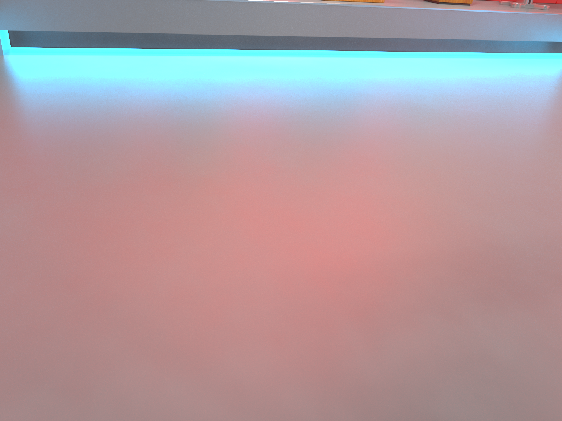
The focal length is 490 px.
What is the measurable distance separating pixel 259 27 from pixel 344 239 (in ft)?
5.54

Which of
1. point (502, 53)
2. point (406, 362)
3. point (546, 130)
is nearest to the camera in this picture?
point (406, 362)

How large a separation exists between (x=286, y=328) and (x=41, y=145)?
33.0 inches

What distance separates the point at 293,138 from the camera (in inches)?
52.5

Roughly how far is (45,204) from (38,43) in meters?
1.63

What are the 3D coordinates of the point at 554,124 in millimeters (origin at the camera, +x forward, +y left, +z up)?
(1630, -914, 289)

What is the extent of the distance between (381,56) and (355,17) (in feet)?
0.94

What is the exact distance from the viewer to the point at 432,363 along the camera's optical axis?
24.1 inches

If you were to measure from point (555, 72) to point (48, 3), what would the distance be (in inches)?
94.7

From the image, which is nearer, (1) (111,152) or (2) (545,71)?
(1) (111,152)

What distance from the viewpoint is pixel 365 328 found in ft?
2.17

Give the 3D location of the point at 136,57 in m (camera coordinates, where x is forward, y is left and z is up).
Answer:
(2.14, 0.63, 0.67)

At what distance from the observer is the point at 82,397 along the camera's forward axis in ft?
1.74

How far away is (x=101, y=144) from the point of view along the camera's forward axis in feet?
3.93

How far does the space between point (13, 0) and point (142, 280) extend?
1755 millimetres

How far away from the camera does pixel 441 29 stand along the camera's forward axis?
8.42 feet

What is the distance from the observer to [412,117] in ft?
5.22

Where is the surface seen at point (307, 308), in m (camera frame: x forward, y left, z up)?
(0.69, -0.04, -0.14)

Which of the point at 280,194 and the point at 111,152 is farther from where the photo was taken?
the point at 111,152

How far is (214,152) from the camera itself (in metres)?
1.20

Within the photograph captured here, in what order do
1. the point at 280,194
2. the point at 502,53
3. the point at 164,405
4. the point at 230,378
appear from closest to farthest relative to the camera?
the point at 164,405, the point at 230,378, the point at 280,194, the point at 502,53

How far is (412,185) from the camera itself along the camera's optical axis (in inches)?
43.4

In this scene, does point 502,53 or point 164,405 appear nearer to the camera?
point 164,405
